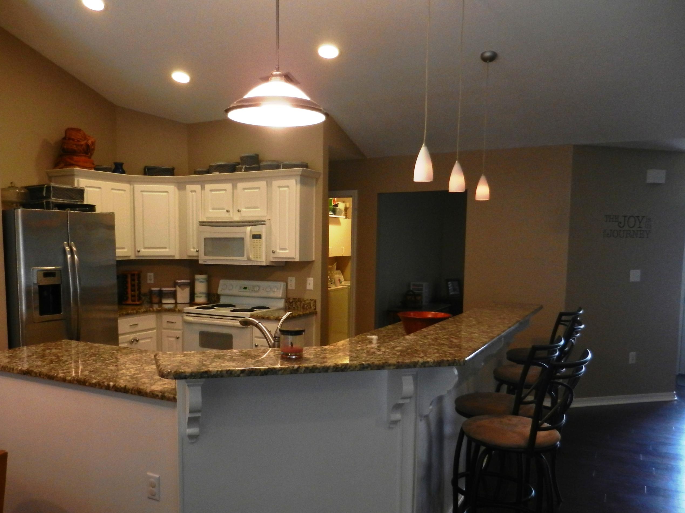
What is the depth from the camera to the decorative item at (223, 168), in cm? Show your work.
Edge pixels: (208, 168), (236, 167)
True size across the view ≈ 26.8 cm
Size in the image = √((236 − 208)² + (168 − 167)²) = 28 px
Focal length ≈ 590 px
Depth = focal length × true size ÷ size in the image = 590 × 26.8 ÷ 28 = 564.7 cm
